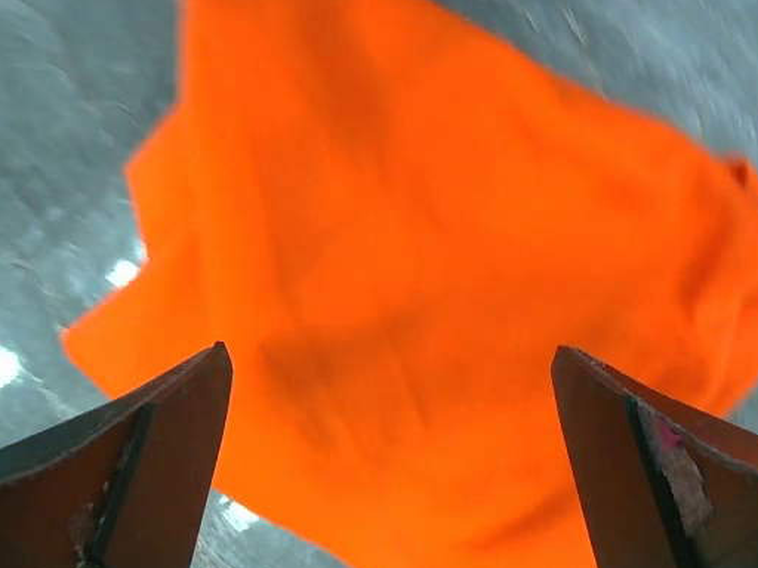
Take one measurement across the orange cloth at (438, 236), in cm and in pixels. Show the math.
Actual size ≈ 17.5 cm
Edge pixels: (281, 526), (533, 63)
Size in the image = sqrt((533 - 281)^2 + (526 - 63)^2) = 527 px
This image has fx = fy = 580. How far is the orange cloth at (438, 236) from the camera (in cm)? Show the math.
Depth = focal length * actual size / size in the image = 580 * 17.5 / 527 = 19.3 cm
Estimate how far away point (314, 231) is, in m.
0.181
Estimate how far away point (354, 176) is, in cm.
18.0
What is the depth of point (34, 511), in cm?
7.0
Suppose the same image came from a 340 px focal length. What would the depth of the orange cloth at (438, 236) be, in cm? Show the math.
Depth = focal length * actual size / size in the image = 340 * 17.5 / 527 = 11.3 cm
